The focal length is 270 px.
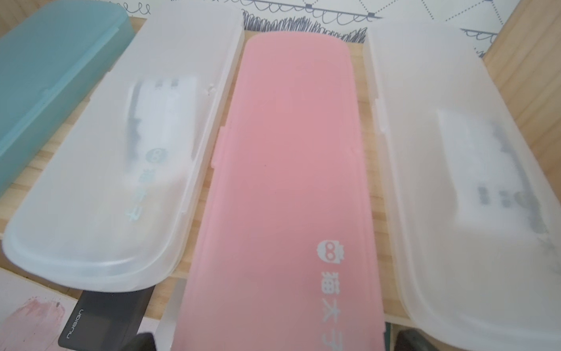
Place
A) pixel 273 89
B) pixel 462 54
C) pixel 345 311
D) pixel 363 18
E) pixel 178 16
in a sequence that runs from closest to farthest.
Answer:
pixel 345 311 → pixel 273 89 → pixel 462 54 → pixel 178 16 → pixel 363 18

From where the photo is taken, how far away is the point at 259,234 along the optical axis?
113 mm

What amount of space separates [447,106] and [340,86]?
62 mm

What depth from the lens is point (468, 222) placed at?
117mm

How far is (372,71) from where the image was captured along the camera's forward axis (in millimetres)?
189

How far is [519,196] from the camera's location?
0.124 meters

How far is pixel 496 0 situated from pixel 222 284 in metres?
0.345

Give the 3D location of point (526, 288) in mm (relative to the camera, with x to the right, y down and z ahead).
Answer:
(93, 40, 102)

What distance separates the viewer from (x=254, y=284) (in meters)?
0.101

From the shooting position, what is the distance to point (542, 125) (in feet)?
0.515

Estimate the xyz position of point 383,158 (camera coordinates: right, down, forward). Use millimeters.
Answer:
(57, -9, 151)

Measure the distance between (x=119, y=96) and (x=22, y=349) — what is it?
396mm

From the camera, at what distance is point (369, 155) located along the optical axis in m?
0.162

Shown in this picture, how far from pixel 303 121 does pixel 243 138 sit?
35 mm

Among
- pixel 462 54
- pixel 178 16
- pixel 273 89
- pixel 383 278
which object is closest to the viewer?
pixel 383 278

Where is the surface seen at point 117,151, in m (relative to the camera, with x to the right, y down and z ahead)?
(-0.083, -0.011, 0.134)

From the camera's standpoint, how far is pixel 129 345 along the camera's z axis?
0.082 meters

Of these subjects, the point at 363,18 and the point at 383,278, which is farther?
the point at 363,18

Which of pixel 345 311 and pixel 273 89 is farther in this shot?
pixel 273 89

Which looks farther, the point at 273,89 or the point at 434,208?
the point at 273,89

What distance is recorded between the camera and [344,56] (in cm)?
18.9

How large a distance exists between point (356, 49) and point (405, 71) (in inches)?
2.29

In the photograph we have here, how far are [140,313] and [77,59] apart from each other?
240 millimetres
